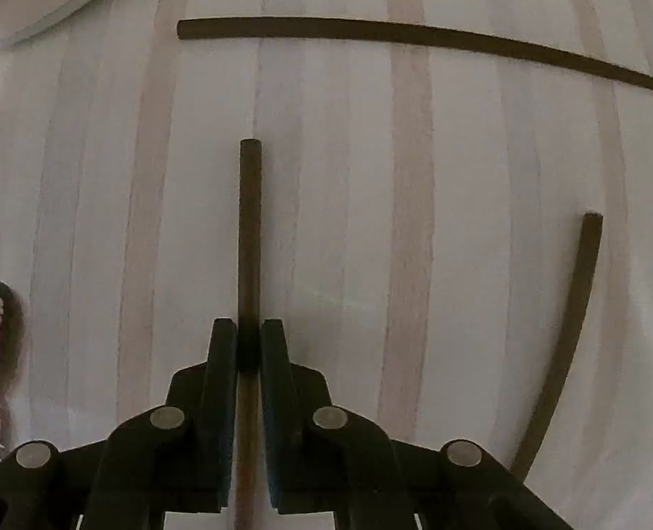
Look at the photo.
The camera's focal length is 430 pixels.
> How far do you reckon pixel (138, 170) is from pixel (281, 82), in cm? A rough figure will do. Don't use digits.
Five centimetres
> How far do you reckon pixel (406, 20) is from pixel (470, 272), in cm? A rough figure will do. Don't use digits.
Eight centimetres
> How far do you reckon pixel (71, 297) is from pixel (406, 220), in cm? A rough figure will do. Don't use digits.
Eleven centimetres
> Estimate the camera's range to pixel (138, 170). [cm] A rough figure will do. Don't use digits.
Twelve centimetres
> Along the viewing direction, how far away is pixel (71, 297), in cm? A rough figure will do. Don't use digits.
Twelve centimetres
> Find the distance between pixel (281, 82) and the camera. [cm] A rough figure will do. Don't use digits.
Twelve centimetres
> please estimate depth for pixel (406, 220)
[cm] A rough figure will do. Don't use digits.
Twelve centimetres
